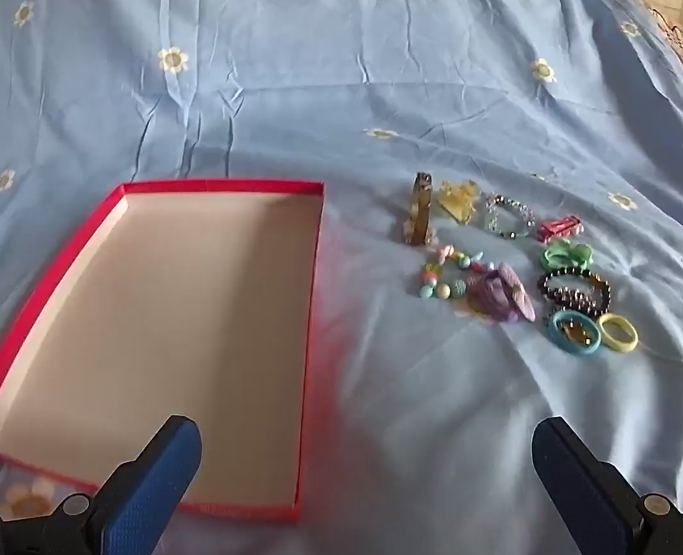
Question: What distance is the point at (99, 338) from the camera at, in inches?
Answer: 9.4 in.

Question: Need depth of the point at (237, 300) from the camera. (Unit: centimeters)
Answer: 27.5 cm.

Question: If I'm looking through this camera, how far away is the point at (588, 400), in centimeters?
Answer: 19.8 cm.

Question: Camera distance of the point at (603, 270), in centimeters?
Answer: 30.8 cm.

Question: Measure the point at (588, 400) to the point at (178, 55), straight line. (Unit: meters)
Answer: 0.625 m.

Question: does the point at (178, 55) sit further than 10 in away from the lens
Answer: Yes.

